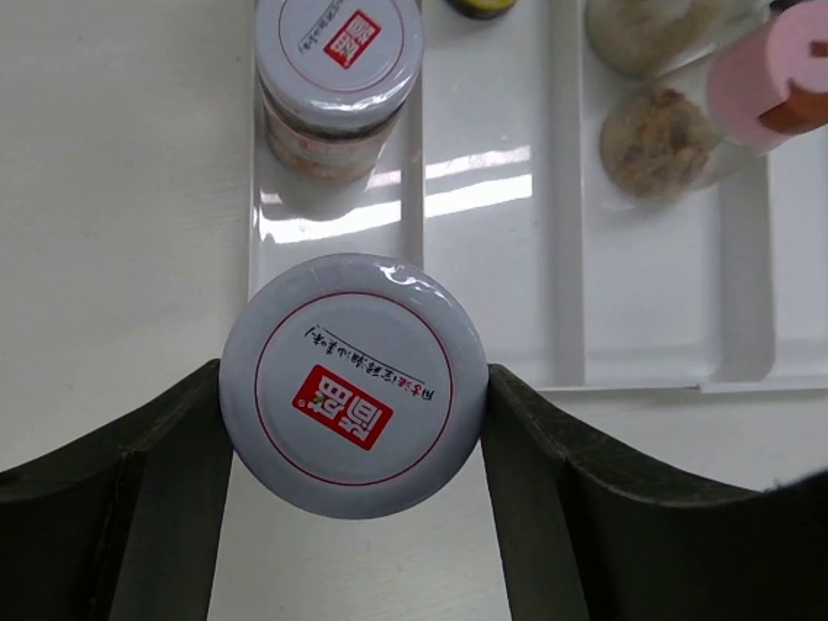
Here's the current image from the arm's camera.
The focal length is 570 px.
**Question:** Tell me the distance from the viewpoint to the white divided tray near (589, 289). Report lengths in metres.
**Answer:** Roughly 0.312 m.

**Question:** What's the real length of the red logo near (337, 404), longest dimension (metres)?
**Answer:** Roughly 0.021 m.

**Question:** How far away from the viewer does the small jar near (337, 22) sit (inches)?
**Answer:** Roughly 7.9 in.

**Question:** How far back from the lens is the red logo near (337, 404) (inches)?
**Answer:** Roughly 5.1 in.

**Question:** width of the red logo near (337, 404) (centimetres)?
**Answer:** Roughly 1.1 cm.

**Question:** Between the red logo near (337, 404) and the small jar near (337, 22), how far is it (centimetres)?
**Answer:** Roughly 14.2 cm.

